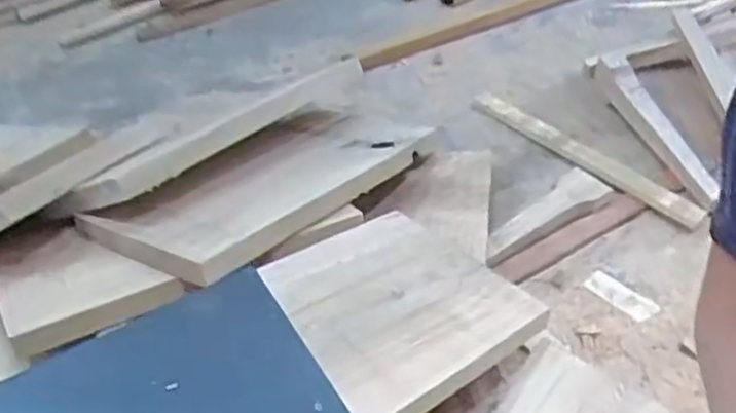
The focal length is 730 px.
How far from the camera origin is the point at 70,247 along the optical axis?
118.4 cm

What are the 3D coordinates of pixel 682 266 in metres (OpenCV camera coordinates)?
(0.552, 0.106, 1.275)

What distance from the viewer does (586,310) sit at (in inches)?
48.65

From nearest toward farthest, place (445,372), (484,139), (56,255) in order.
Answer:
1. (445,372)
2. (56,255)
3. (484,139)

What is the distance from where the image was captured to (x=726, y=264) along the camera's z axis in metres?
0.326

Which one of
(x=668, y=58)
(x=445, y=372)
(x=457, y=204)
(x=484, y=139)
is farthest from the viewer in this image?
(x=668, y=58)

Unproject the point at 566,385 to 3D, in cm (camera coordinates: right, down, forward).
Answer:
(27.7, 25.0, 101.0)

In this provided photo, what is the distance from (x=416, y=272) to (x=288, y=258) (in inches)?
7.72

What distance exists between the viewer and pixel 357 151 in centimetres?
137.2

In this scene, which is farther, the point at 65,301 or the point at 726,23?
the point at 726,23

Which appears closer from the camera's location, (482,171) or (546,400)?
(546,400)

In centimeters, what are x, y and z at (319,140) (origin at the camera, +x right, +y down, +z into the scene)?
(-9.5, -12.9, 141.1)

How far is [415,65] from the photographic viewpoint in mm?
1768

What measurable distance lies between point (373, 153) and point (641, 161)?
1.820ft

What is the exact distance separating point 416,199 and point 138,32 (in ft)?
3.846

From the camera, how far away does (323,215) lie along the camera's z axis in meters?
1.201

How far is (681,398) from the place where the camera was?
1.110 metres

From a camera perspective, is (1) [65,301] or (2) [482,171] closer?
(1) [65,301]

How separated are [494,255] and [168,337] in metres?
0.966

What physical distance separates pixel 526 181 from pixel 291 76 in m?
0.706

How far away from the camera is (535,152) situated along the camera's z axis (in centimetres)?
149.9

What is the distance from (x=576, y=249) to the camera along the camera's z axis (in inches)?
52.02

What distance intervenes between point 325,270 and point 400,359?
0.195m
